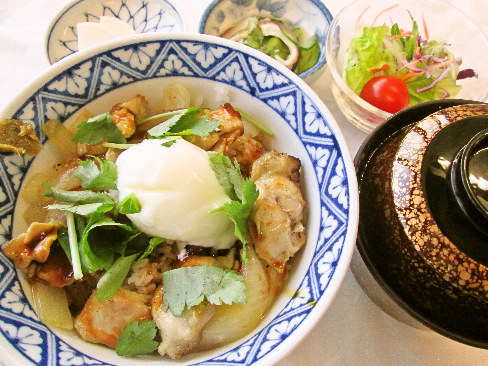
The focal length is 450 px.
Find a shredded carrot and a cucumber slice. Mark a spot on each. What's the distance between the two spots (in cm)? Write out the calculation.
Shredded carrot: at (429, 68), depth ≈ 26.3 cm
Cucumber slice: at (307, 58), depth ≈ 28.2 cm
Gap across the image ≈ 7.0 cm
Depth gap = 28.2 − 26.3 = 1.9 cm
Total distance = √(gap across the image² + depth gap²) = √(7.0² + 1.9²) = 7.3 cm
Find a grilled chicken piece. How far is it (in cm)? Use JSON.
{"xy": [278, 209], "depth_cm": 18.5}
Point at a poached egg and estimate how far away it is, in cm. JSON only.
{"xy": [175, 193], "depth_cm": 18.6}
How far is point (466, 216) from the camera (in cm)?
16.4
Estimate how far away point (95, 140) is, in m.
0.20
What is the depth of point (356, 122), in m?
0.25
